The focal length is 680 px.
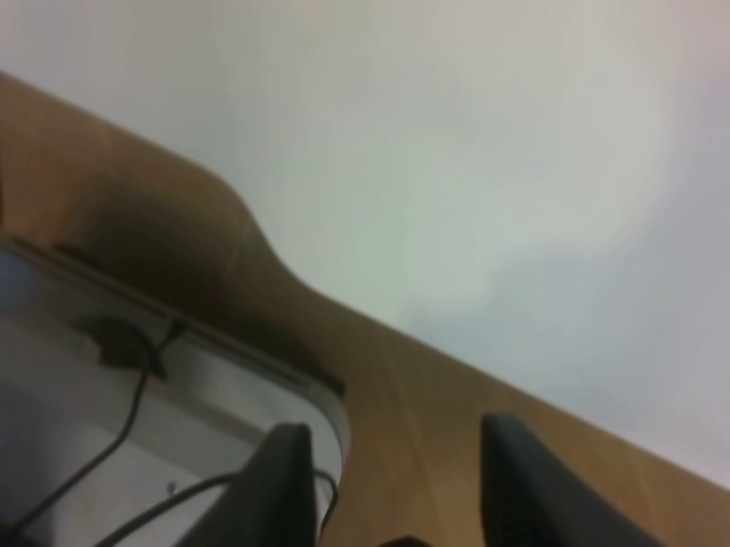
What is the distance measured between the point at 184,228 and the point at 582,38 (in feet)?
1.997

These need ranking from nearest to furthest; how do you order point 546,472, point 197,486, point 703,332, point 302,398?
point 546,472, point 703,332, point 197,486, point 302,398

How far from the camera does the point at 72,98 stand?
303 mm

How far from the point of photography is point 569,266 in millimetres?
276

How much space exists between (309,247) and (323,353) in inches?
20.36

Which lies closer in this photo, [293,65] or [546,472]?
[546,472]

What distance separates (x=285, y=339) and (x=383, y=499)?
235 mm

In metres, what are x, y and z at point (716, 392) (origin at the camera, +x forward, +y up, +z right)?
(0.267, -0.044, 0.136)

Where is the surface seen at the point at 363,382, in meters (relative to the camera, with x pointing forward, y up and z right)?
(0.799, -0.121, 0.001)

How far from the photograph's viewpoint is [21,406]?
1.679ft

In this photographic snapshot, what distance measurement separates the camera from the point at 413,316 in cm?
28.4

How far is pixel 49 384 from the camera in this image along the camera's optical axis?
51.7 centimetres

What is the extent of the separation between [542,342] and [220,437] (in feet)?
1.054

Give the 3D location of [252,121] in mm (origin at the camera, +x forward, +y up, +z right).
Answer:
(292, 66, -47)

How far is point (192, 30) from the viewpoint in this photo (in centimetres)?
29.6

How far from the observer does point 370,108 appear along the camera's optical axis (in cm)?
28.6

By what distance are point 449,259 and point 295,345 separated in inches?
20.98

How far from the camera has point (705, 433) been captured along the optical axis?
0.885ft

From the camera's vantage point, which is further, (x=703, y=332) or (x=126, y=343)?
(x=126, y=343)

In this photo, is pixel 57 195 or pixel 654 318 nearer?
pixel 654 318

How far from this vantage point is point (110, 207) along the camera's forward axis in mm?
815

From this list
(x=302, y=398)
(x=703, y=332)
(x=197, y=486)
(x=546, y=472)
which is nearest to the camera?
(x=546, y=472)

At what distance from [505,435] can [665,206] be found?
0.634 ft
